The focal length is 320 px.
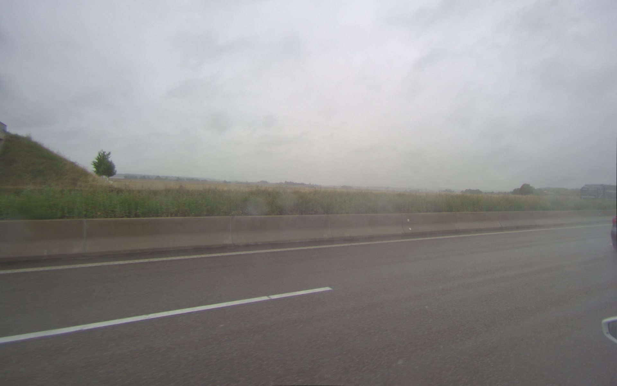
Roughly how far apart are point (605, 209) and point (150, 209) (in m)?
12.3

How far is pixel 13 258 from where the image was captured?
6773 mm

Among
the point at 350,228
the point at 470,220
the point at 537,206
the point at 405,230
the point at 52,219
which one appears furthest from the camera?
the point at 537,206

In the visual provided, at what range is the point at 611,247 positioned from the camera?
8328 mm

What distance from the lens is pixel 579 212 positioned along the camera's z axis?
879 cm

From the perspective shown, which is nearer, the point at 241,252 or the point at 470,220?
the point at 241,252

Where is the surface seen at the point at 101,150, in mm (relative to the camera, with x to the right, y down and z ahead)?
(-36524, -7551, 55150)

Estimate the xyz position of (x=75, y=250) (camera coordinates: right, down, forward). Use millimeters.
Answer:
(-5433, 1229, 7313)

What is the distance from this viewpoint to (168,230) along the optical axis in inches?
332

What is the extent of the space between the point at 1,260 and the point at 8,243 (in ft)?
1.18

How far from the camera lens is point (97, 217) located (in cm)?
768

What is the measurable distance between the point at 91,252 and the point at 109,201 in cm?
141

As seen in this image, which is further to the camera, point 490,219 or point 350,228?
point 490,219

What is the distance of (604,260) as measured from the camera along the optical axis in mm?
8399

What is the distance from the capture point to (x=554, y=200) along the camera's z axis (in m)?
20.6

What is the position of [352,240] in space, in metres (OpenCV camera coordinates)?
(1.33, 1.39, 10.16)

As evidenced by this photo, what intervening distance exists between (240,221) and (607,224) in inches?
399

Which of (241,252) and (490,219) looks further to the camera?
(490,219)

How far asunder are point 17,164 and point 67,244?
105ft

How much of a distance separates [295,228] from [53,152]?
36.6 metres

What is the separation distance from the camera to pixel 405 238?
1049cm

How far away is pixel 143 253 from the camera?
8.24 m

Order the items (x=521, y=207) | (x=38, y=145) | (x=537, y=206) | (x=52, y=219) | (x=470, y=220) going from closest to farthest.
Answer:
(x=52, y=219)
(x=470, y=220)
(x=521, y=207)
(x=537, y=206)
(x=38, y=145)
